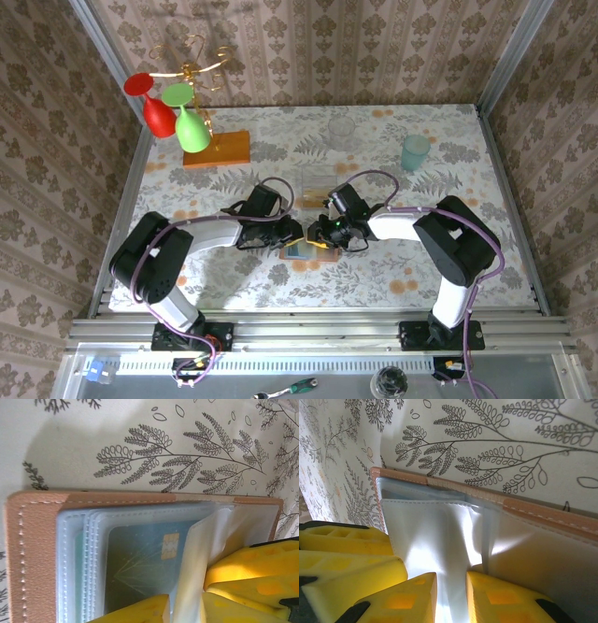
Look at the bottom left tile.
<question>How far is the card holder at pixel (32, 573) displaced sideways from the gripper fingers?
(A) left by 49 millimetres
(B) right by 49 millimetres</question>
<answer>A</answer>
